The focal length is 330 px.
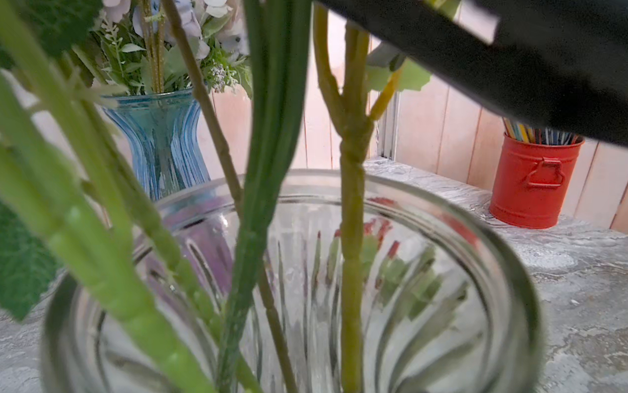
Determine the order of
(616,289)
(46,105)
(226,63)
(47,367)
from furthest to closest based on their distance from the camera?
(616,289), (226,63), (47,367), (46,105)

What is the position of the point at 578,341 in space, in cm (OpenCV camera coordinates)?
(24.5, 12.7, 31.5)

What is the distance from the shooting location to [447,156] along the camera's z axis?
0.706 m

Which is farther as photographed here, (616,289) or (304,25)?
(616,289)

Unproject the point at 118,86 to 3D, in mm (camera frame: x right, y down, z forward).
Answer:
(-154, -80, 259)

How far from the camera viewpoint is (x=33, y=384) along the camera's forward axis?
0.283 meters

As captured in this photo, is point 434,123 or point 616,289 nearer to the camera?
point 616,289

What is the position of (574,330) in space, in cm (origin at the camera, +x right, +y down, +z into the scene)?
(25.0, 12.2, 32.8)

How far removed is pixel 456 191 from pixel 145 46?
531 mm

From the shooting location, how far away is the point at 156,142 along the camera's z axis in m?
0.296

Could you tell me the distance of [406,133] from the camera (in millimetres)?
770

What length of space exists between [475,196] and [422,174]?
4.93 inches

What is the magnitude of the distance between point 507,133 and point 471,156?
20.4cm

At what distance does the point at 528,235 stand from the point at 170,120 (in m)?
0.473

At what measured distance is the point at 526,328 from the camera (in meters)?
0.072

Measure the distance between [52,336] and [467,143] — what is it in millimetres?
708

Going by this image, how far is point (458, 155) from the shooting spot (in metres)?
0.686

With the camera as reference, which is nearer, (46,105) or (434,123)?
(46,105)

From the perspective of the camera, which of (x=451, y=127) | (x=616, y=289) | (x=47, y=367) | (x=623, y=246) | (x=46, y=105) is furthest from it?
(x=451, y=127)

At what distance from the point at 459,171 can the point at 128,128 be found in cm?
60.9

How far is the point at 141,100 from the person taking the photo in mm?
267

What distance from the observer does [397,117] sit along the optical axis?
0.777 m

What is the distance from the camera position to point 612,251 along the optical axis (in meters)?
0.439
